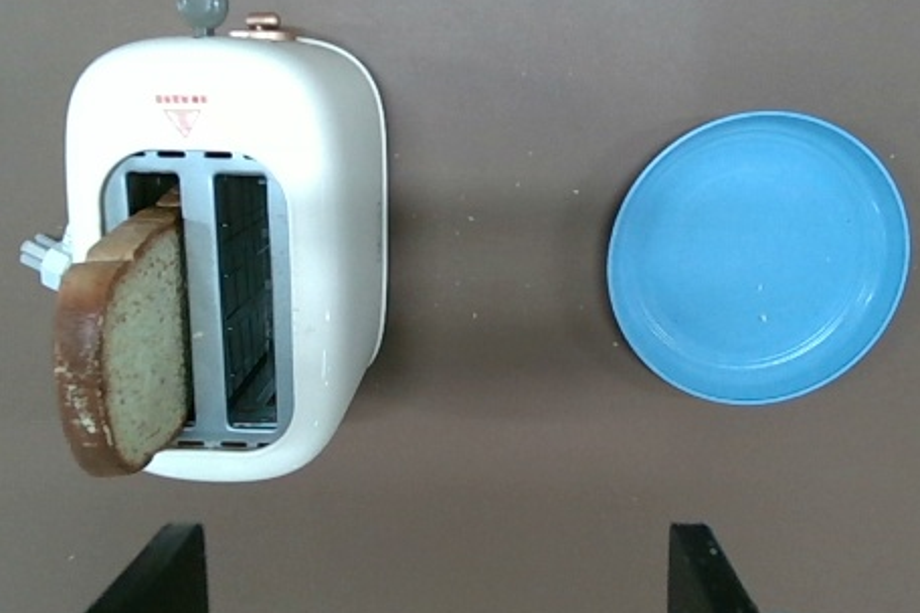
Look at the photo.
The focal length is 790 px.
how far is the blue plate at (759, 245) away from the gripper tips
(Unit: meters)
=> 0.415
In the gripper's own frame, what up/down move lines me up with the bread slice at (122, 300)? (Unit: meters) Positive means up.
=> 0.025
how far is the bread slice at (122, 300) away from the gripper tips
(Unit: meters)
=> 0.214
